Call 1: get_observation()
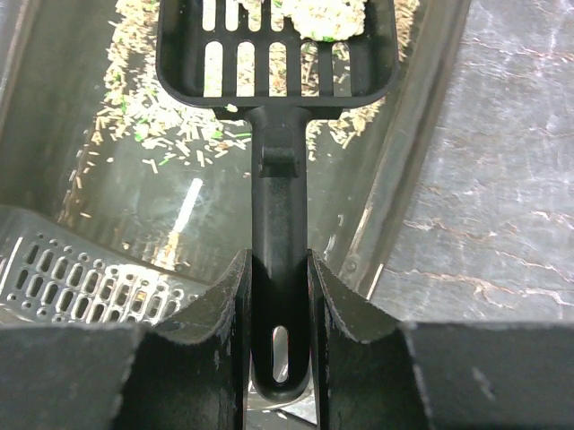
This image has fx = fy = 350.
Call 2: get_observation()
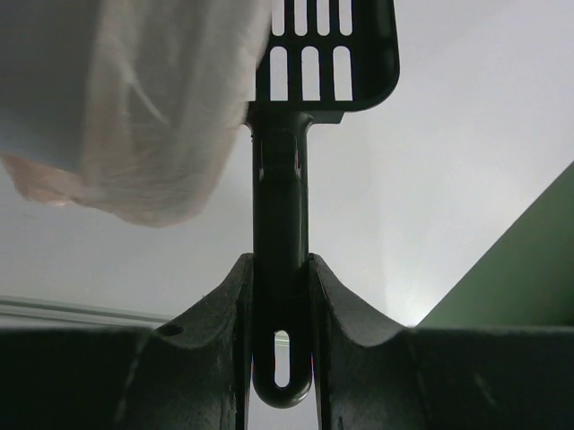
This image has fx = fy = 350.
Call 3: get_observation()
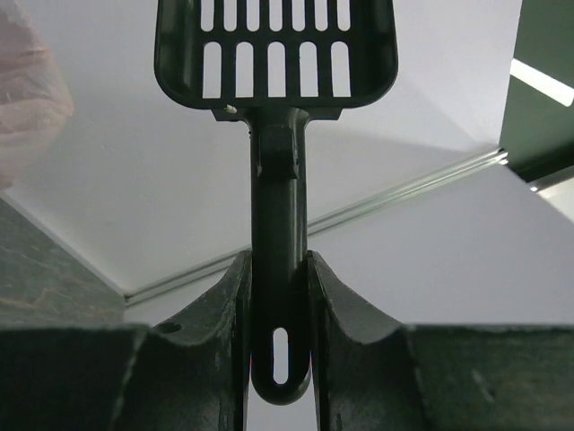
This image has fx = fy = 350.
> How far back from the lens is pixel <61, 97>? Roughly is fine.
305 mm.
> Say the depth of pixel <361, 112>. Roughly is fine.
664 mm.
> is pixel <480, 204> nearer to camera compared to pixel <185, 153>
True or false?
False.
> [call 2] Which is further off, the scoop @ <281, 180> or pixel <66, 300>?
Pixel <66, 300>.
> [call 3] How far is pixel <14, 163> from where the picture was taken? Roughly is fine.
258 mm.
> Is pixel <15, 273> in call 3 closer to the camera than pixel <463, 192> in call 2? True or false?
True.
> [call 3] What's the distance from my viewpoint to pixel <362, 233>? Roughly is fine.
795 mm.
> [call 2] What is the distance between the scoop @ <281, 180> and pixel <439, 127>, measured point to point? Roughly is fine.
491 mm.
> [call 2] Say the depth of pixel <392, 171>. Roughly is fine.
579 mm.
